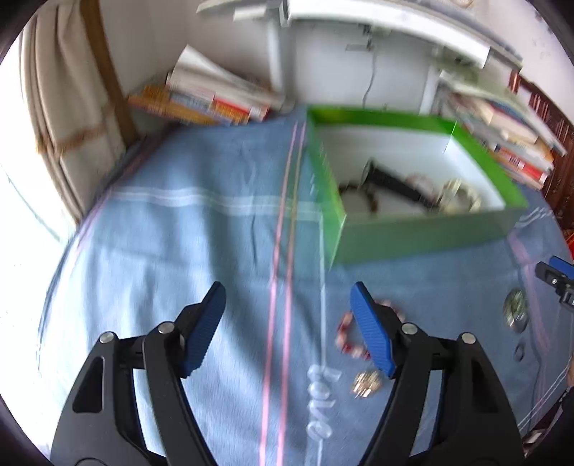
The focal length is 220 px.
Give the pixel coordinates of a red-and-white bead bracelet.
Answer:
[344,337]

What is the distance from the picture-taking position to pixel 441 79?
0.202 meters

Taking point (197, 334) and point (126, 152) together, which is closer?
point (197, 334)

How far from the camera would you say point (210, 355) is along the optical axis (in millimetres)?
159

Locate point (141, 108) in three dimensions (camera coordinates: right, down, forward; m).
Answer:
(-0.301, -0.247, 0.335)

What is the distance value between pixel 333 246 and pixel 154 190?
0.908 feet

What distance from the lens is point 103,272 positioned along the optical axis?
208 mm

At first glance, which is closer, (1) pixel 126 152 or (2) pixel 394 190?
(2) pixel 394 190

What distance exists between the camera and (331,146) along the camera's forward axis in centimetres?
31.7

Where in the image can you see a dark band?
(394,184)

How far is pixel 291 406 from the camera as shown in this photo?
0.131 m

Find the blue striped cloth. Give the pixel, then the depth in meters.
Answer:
(201, 229), 0.234 meters

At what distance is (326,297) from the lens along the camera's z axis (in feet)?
0.619

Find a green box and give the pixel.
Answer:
[412,235]

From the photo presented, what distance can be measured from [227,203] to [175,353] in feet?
0.711

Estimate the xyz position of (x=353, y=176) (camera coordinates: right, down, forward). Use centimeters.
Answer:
(8.9, -6.8, 28.0)

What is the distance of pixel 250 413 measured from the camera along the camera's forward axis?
0.418 feet

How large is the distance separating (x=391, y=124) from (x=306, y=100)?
27.5 cm

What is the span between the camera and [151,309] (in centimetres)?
18.4

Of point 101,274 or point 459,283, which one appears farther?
point 101,274

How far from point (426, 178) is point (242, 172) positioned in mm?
271
